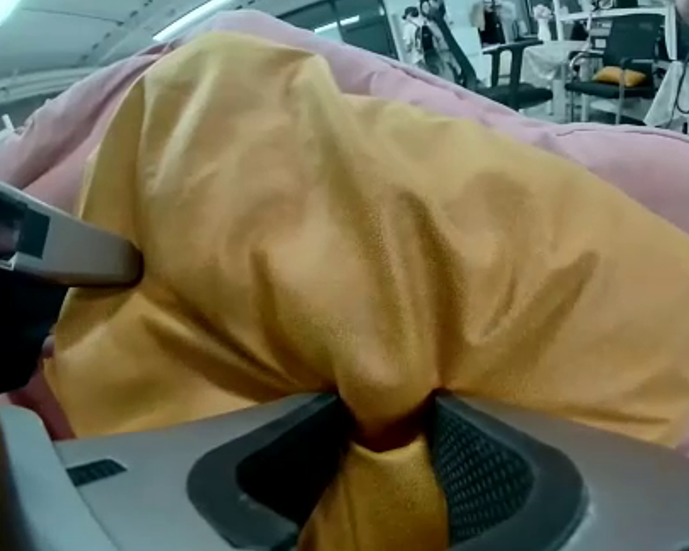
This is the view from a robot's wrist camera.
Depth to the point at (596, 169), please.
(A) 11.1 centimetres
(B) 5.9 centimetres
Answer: (A)
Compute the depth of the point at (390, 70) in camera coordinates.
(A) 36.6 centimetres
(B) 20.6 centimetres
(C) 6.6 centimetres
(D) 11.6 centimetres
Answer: (B)
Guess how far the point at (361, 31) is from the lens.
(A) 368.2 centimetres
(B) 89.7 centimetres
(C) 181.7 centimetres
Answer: (A)
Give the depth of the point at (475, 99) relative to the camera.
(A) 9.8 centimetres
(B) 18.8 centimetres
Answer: (B)
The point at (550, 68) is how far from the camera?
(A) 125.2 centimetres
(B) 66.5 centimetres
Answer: (A)
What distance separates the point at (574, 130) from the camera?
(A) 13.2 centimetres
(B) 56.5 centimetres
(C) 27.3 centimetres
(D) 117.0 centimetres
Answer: (A)
